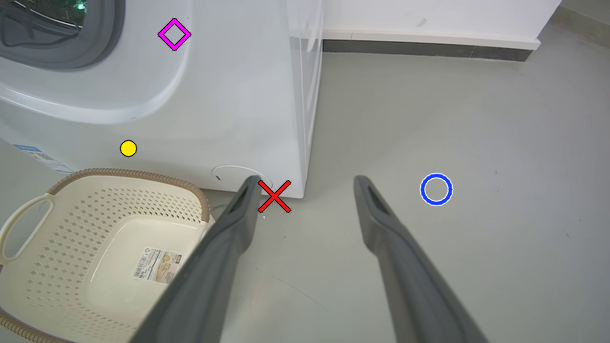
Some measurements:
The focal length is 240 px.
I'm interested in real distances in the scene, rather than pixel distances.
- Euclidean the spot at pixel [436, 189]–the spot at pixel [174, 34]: 54 cm
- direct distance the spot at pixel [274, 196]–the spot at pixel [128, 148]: 27 cm
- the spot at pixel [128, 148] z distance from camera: 40 cm
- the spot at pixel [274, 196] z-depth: 49 cm
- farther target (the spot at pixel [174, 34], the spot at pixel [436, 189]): the spot at pixel [436, 189]
